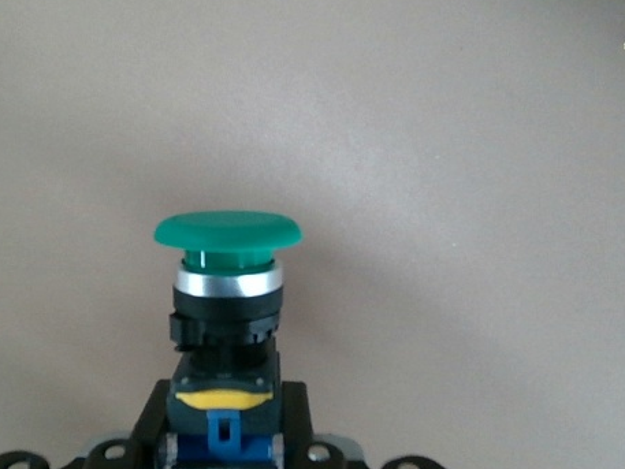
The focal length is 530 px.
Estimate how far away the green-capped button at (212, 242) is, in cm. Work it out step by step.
True span ≈ 3.6 cm
Endpoints: (159, 242), (297, 242)
Span in pixels = 297 − 159 = 138 px
Depth = focal length × true span / span in pixels = 530 × 3.6 / 138 = 13.8 cm
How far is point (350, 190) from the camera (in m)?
0.317
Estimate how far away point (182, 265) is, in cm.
13.8
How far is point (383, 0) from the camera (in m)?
0.306
